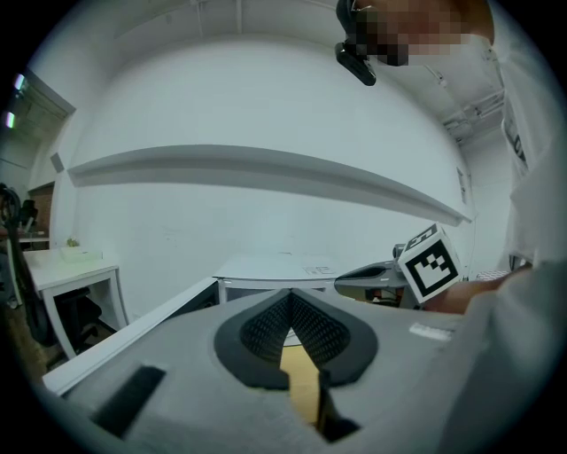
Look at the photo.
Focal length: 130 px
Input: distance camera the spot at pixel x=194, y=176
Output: 67.1 centimetres
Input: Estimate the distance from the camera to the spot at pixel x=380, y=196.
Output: 86.2 centimetres
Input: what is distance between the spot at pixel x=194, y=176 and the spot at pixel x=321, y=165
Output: 73.4 centimetres
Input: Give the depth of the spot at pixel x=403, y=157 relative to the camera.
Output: 74.9 centimetres
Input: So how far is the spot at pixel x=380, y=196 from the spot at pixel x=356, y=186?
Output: 23.2 centimetres
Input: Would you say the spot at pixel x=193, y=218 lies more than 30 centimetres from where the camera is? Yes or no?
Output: yes
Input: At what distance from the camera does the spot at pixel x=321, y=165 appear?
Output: 69.1 centimetres
